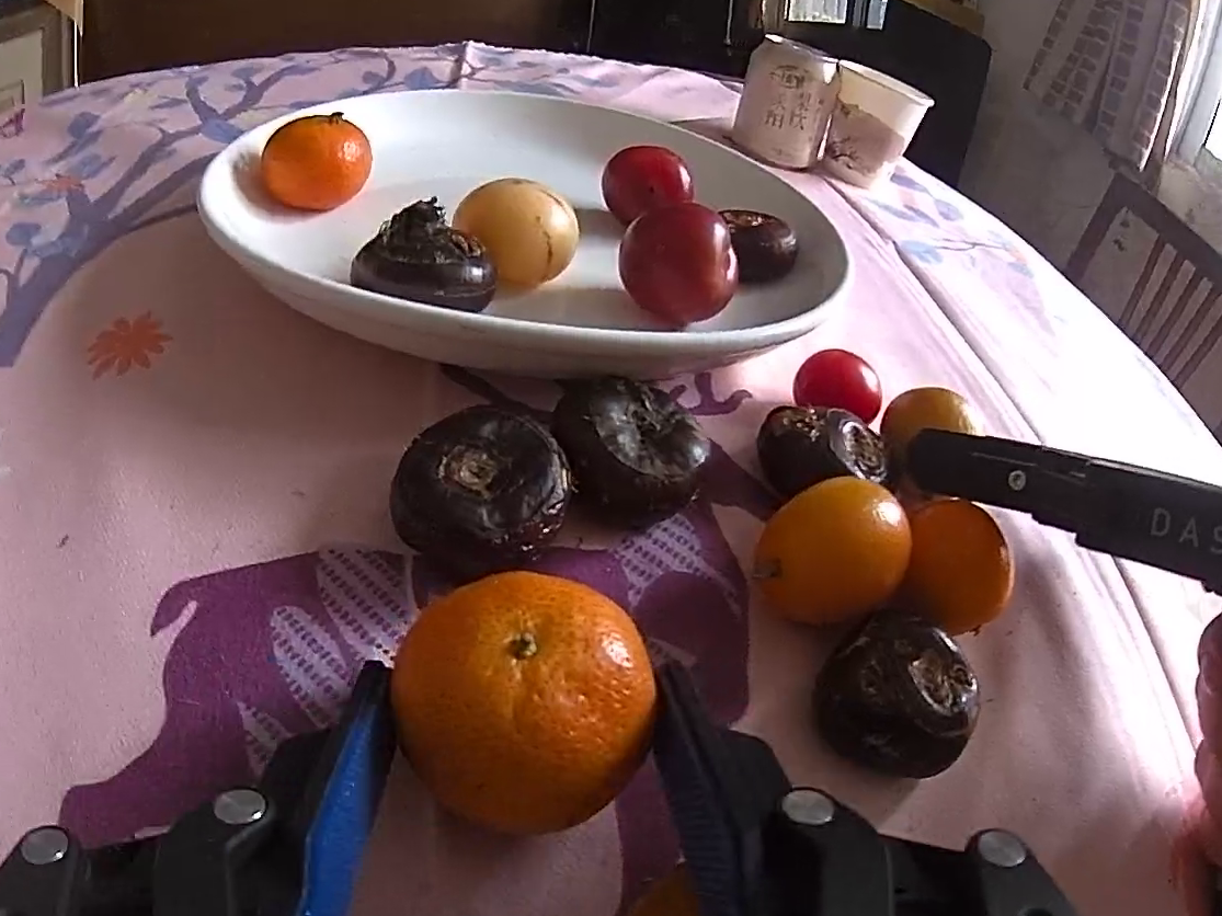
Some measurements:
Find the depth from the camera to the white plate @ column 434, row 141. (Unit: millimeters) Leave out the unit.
307

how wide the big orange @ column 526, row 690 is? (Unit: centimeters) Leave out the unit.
4.3

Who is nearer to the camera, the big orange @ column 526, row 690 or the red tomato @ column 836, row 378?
big orange

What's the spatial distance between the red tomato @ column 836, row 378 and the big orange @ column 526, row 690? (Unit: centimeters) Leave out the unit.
15.6

